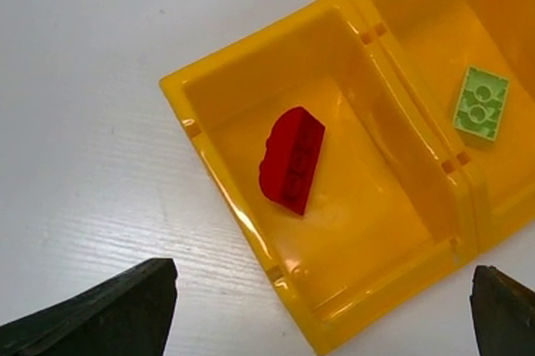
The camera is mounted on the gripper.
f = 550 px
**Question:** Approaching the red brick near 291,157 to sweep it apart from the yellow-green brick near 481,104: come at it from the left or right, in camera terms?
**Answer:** right

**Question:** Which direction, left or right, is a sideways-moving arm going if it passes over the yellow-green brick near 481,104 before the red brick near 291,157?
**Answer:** left

